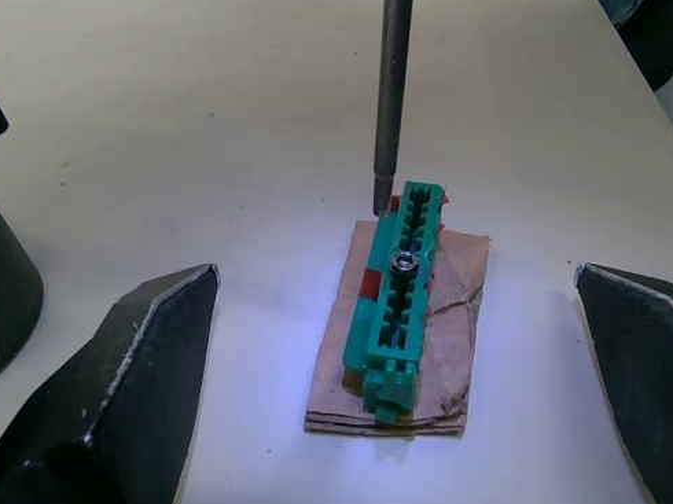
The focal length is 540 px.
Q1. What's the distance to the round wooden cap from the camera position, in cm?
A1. Not visible

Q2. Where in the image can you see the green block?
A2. (396, 291)

